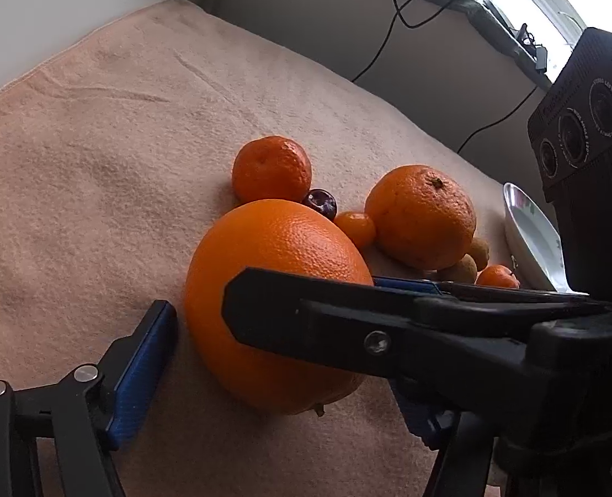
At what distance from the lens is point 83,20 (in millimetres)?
154

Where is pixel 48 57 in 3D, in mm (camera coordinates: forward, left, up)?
(140, 159, 117)

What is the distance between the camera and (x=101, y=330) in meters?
0.10

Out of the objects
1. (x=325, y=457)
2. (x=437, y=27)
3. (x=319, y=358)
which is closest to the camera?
(x=319, y=358)

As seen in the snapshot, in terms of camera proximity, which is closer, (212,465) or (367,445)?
(212,465)

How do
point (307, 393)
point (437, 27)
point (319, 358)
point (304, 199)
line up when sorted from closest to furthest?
point (319, 358) → point (307, 393) → point (304, 199) → point (437, 27)

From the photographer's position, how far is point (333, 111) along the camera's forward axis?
28.9 centimetres

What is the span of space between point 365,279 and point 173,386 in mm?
74

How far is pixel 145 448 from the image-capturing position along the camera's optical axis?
0.284ft

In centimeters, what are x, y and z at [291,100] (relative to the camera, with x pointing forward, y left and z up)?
(26.2, 1.1, 12.2)

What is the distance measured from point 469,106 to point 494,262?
34.2 centimetres

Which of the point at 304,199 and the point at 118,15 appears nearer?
the point at 304,199

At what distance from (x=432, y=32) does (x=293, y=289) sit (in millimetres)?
512

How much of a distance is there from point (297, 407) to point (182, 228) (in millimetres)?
92

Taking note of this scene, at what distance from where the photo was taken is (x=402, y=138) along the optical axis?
33.2cm

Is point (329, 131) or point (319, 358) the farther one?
point (329, 131)

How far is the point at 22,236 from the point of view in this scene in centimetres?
9.8

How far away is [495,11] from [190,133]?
878 millimetres

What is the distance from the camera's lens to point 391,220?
0.19m

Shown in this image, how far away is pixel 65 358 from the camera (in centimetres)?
8.7

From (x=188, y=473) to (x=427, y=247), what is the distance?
0.524ft

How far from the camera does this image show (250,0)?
1.303ft

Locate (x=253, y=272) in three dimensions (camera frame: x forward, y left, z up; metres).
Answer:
(0.078, 0.012, -0.006)
